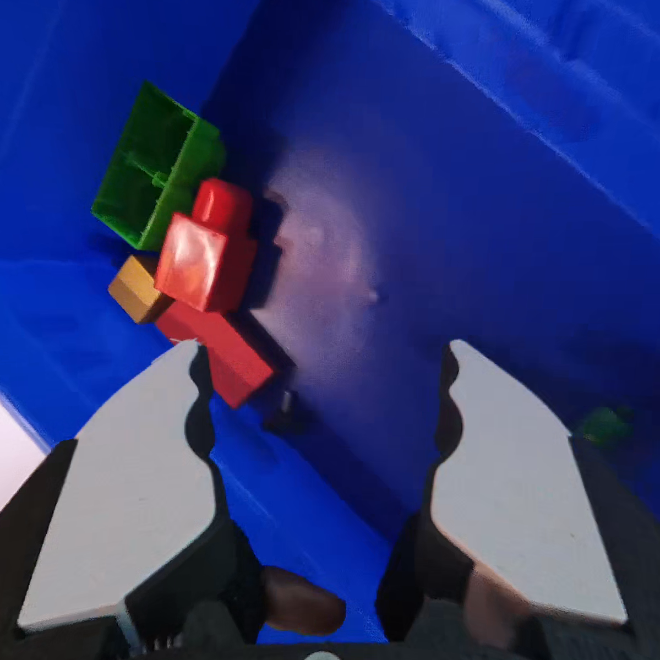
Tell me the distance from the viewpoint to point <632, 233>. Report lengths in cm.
approximately 18.1 cm
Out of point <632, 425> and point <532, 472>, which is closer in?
point <532, 472>
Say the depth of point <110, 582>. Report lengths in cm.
approximately 5.9 cm
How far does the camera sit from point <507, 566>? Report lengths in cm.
approximately 6.2 cm
